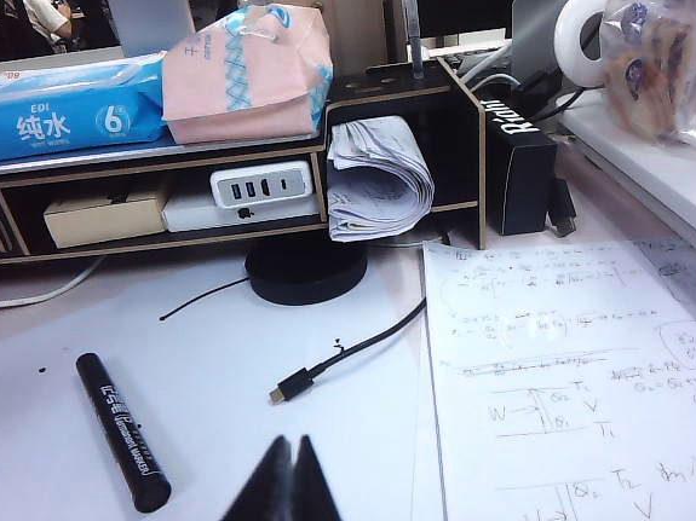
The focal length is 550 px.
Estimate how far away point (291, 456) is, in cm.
9.1
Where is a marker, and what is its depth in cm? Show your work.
Location: (149, 485)
Endpoints: (107, 437), (136, 425)
Apparent span = sqrt((136 - 107)^2 + (437 - 425)^2) = 31 px
Actual span ≈ 1.6 cm
Distance from the camera = focal length * actual span / apparent span = 550 * 1.6 / 31 = 28.4 cm
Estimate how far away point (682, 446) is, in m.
0.271
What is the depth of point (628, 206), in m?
0.494
